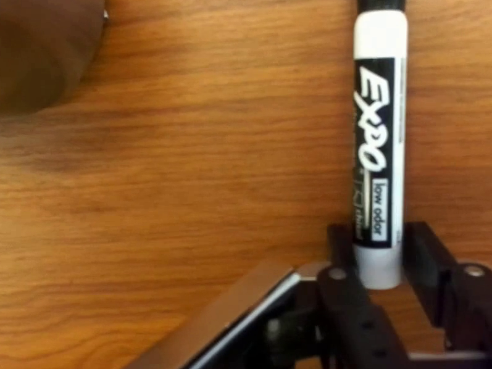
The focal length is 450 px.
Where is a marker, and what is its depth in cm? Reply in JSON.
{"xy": [383, 26], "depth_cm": 14.3}
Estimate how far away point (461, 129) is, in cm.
16.8
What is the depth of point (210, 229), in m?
0.189
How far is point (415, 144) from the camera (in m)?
0.172
